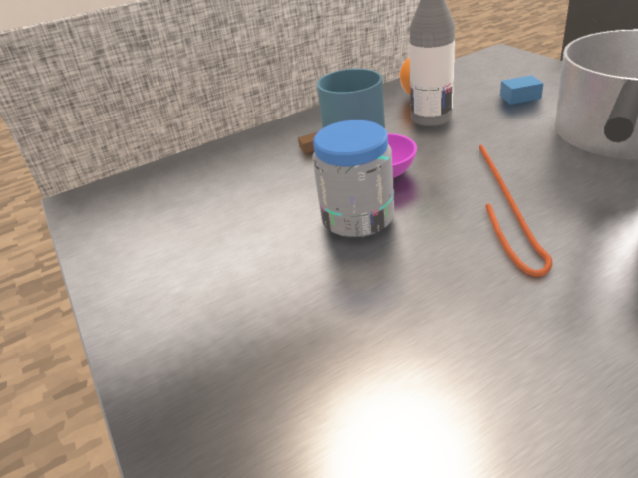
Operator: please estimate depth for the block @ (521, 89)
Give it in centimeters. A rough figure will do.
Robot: 74
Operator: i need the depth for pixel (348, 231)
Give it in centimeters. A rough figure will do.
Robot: 54
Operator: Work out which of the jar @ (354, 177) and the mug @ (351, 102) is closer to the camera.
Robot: jar
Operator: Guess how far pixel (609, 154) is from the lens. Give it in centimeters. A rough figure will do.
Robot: 61
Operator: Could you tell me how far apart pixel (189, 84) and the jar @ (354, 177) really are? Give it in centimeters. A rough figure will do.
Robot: 54
